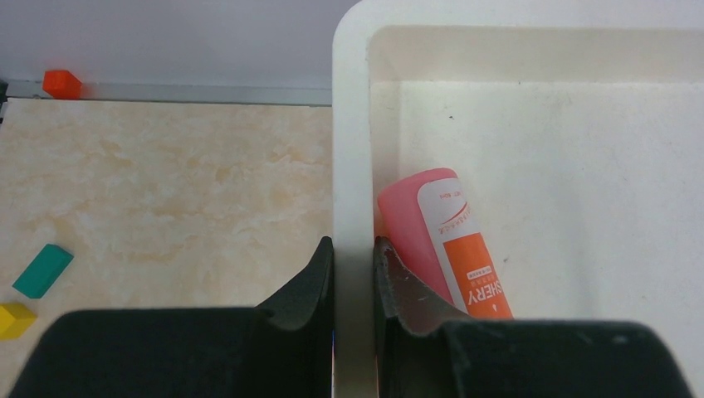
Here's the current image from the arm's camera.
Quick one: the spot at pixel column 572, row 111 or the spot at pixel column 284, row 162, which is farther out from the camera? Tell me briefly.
Farther: the spot at pixel column 284, row 162

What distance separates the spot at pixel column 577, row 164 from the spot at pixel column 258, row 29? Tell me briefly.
32.6 centimetres or so.

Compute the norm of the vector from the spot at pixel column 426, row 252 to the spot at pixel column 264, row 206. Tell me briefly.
About 30.0 centimetres apart.

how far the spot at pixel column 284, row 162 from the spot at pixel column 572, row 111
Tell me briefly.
Straight line: 30.7 centimetres.

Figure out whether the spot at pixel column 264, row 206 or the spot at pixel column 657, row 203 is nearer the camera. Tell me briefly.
Closer: the spot at pixel column 657, row 203

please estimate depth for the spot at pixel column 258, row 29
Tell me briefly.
About 36.6 centimetres from the camera.

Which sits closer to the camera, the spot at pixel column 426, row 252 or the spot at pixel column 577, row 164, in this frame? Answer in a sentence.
It looks like the spot at pixel column 426, row 252 is nearer.

